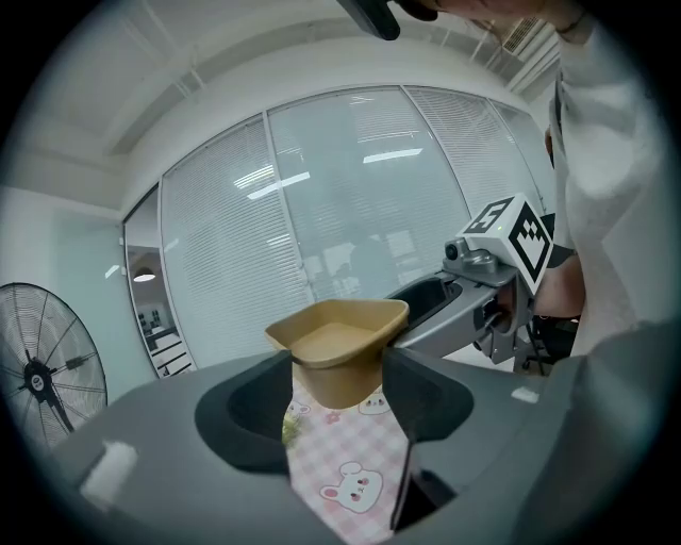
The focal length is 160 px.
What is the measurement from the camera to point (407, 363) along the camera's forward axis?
64mm

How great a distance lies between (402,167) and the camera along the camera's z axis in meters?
0.85

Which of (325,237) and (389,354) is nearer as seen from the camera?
(389,354)

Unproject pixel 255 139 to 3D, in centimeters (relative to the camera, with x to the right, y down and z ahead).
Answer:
(-60.6, -92.9, 86.2)

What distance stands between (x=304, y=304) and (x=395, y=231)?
2.161 ft

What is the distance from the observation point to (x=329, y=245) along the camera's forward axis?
872 millimetres

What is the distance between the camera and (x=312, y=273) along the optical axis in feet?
2.88

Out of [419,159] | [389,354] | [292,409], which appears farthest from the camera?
[419,159]

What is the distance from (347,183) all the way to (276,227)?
485 mm

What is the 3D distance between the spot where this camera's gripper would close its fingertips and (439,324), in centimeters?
6.1

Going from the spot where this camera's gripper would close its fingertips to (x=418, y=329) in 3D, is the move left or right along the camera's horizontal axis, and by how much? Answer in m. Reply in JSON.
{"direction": "right", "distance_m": 0.042}

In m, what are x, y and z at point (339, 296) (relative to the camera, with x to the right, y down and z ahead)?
(-0.010, 0.141, 0.879)

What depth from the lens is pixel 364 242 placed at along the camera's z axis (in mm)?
870

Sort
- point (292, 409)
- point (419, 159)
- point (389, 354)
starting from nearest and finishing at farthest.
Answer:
1. point (389, 354)
2. point (292, 409)
3. point (419, 159)

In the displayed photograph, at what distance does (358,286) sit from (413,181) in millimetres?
724

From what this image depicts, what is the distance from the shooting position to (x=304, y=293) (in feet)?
2.88

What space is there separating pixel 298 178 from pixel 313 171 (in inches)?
3.81

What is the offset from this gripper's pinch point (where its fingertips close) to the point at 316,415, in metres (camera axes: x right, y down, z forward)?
(-0.066, 0.281, 0.183)

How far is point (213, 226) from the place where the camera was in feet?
2.92

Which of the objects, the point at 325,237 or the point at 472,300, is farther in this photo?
the point at 325,237

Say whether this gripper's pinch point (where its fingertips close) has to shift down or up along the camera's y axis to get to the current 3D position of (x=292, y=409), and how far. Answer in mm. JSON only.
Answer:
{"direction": "down", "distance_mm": 300}

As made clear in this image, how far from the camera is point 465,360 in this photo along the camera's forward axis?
31.8 cm

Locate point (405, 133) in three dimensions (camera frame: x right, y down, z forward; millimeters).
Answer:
(435, -934, 844)

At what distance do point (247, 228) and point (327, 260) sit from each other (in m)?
0.54

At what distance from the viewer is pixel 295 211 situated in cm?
86.7

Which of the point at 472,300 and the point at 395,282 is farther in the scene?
the point at 395,282

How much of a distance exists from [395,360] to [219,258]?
3.834ft
